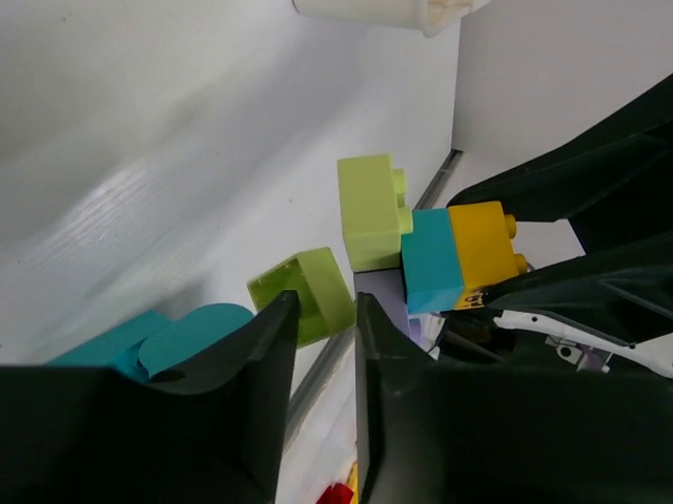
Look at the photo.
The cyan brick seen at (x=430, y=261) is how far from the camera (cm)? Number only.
14.5

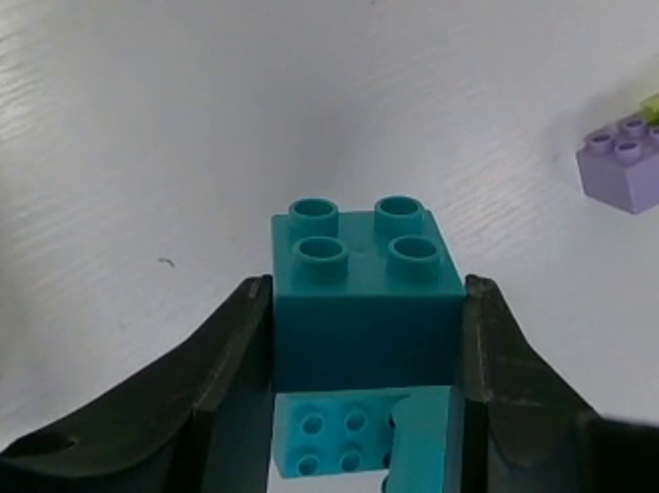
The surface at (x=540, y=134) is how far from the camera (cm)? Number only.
29.3

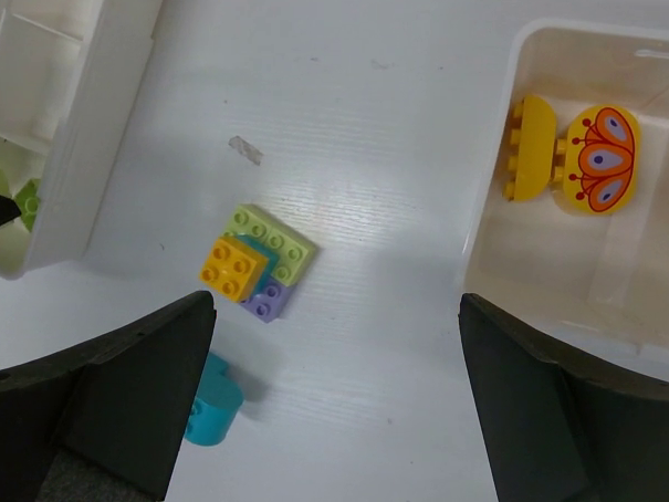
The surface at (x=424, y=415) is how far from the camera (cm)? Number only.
31.0

